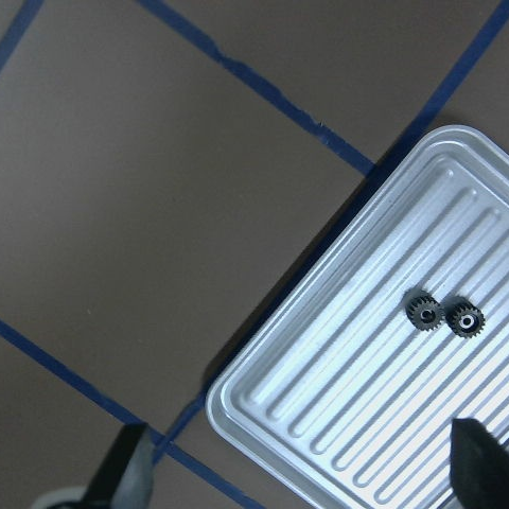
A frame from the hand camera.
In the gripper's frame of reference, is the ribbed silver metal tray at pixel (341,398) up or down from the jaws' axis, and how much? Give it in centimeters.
down: 6
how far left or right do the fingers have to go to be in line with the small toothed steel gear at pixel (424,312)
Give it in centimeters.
right: 9
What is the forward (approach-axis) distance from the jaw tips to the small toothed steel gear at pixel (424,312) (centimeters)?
16
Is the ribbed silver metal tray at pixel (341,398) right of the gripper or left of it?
right
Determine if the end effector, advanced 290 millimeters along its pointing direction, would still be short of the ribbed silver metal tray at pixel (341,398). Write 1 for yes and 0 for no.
0
